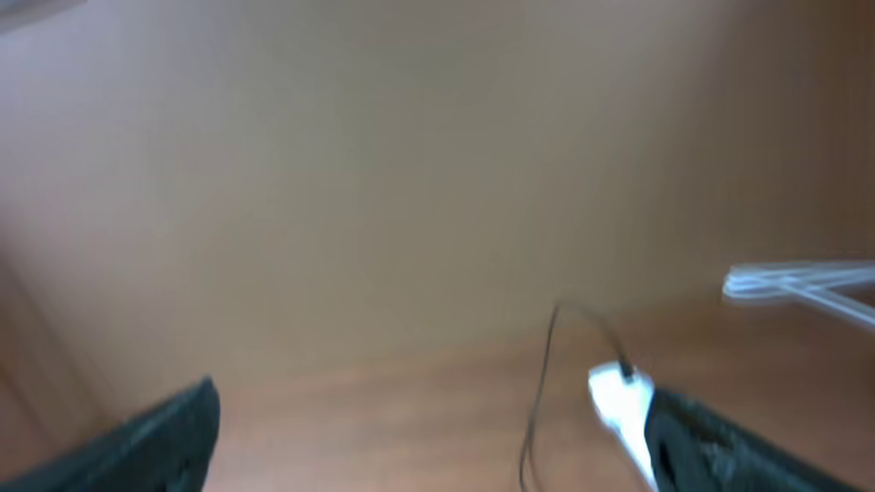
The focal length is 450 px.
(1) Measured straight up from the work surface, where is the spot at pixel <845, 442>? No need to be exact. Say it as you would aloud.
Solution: Zero millimetres
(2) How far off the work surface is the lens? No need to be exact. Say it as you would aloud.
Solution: Four hundred forty-six millimetres
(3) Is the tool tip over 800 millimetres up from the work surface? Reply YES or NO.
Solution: NO
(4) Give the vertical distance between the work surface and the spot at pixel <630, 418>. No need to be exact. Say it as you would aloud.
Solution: Fifty-one millimetres
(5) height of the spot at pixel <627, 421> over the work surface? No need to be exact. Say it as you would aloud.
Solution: Forty-nine millimetres
